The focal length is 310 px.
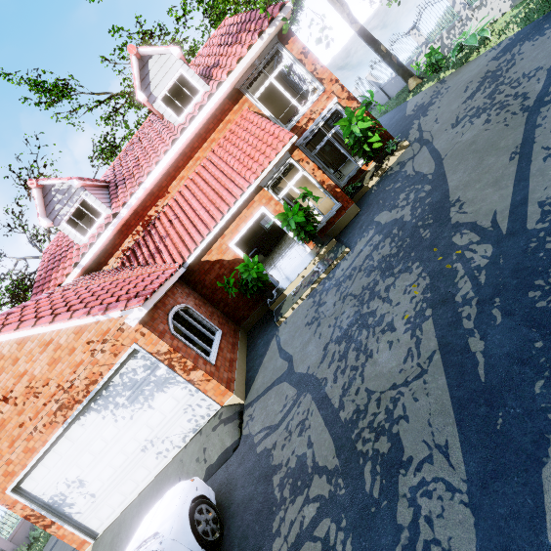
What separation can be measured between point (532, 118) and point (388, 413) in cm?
617

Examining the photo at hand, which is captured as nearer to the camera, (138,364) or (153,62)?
(138,364)

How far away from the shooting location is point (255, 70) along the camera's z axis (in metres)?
11.1

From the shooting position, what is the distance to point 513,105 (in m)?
6.95

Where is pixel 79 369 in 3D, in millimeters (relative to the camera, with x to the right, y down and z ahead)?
(-4461, 2126, 7108)

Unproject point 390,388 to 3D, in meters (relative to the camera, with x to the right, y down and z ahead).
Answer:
(1.53, 1.49, 4.29)

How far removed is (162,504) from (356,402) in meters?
3.64

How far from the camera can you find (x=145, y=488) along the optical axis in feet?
26.1

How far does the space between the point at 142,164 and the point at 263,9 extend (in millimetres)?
7831

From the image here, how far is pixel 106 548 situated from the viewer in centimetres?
764

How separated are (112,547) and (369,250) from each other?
30.5 feet

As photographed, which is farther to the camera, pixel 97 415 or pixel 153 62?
pixel 153 62

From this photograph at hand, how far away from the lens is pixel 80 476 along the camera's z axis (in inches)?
312

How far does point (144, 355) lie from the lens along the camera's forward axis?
7251 millimetres

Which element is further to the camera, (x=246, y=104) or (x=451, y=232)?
(x=246, y=104)

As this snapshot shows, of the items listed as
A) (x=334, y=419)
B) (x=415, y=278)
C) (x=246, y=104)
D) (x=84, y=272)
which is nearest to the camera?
(x=334, y=419)

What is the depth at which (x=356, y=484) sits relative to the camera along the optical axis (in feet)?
12.3

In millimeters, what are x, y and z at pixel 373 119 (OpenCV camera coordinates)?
(3453, -5513, 10855)

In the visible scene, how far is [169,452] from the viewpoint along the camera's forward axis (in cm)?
793

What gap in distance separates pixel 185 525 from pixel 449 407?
159 inches

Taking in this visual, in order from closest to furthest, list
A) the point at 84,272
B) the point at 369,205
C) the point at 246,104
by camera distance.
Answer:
the point at 369,205 < the point at 246,104 < the point at 84,272

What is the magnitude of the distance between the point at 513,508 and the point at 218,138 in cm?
1215

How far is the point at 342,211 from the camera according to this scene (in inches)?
415
